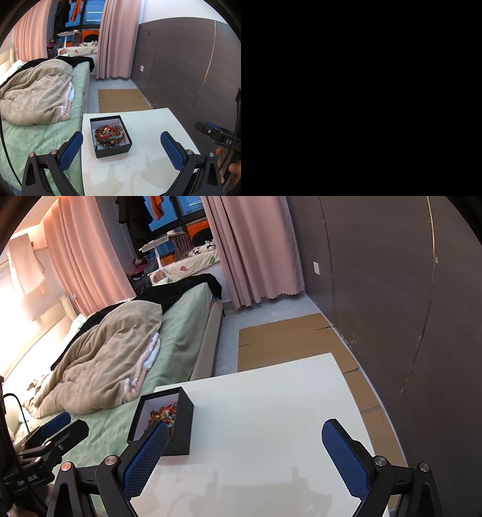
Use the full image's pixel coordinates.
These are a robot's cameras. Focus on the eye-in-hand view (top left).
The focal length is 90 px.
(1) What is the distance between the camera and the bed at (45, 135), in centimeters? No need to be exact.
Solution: I'd estimate 25 centimeters.
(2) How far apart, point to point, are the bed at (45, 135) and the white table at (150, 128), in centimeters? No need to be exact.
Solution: Around 43 centimeters.
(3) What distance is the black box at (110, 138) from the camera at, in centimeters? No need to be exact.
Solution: About 26 centimeters.
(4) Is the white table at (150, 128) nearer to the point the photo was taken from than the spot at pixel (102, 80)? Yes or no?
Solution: yes
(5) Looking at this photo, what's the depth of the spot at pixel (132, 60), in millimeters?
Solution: It's roughly 1614 millimeters from the lens.
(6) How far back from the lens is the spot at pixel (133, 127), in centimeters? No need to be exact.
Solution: 36 centimeters or so.
